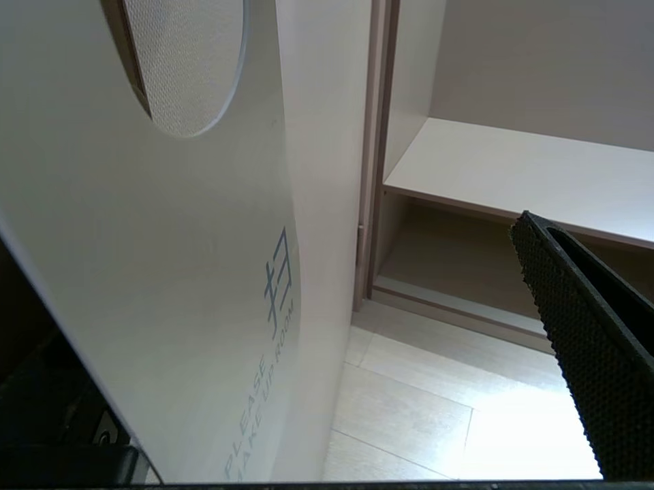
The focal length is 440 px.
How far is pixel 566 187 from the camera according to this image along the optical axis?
108.0 centimetres

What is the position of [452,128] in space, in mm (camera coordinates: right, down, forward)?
(364, -340, 1302)

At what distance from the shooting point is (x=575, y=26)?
1107mm

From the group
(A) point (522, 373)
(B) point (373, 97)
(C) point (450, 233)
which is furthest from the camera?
(C) point (450, 233)

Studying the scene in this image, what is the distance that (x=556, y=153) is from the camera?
1199mm

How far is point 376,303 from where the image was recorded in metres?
1.25

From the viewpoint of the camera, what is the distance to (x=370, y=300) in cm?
125.2

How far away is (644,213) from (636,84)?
362 mm

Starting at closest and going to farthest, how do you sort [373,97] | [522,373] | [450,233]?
[373,97] < [522,373] < [450,233]

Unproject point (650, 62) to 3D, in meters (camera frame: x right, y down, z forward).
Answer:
(0.778, -0.440, 1.089)

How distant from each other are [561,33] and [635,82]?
0.721 feet

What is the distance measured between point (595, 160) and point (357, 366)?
0.81 metres

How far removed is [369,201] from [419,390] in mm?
471

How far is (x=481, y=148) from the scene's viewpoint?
121.5 cm

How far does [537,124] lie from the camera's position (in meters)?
1.26

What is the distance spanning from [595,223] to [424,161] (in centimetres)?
41.7

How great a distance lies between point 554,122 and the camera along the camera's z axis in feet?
4.07

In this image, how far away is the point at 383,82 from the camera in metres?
0.91

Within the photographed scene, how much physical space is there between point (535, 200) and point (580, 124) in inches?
14.02

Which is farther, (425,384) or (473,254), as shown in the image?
(473,254)

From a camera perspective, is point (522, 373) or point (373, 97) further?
point (522, 373)

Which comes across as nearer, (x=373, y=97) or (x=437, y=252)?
(x=373, y=97)

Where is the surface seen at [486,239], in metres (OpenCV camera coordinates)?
(0.498, -0.016, 1.402)
